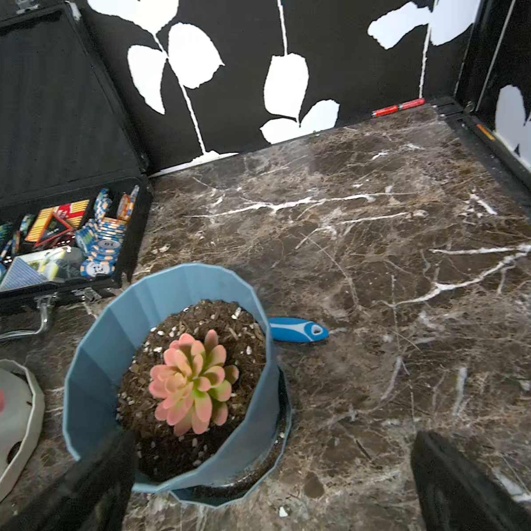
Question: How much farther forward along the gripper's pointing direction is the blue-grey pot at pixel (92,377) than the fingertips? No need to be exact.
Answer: 9 cm

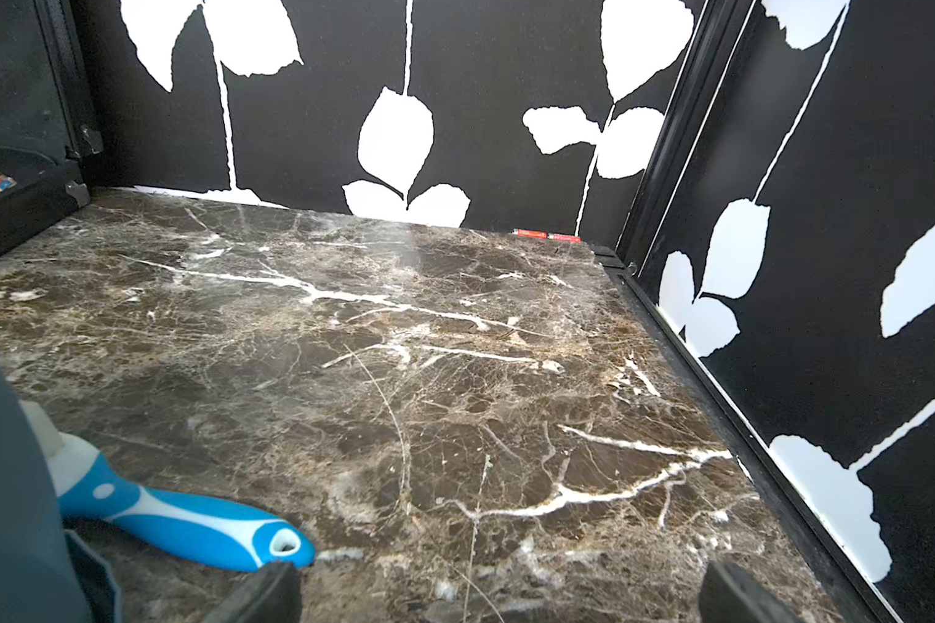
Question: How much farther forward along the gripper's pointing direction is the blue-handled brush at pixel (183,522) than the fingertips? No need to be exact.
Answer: 6 cm

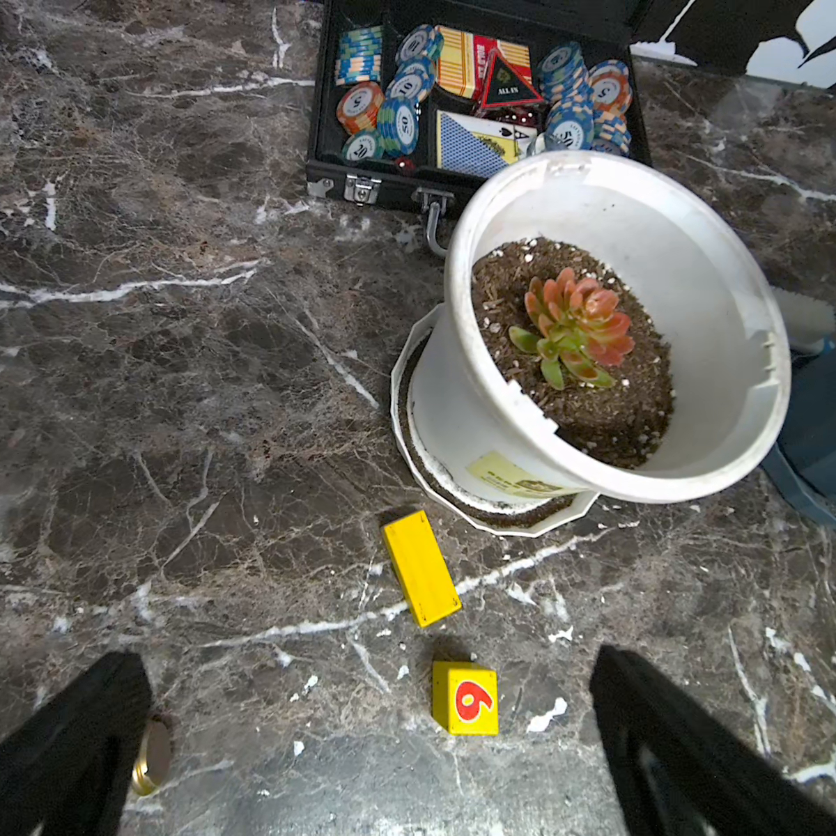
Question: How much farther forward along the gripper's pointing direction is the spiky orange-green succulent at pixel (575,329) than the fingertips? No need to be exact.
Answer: 17 cm

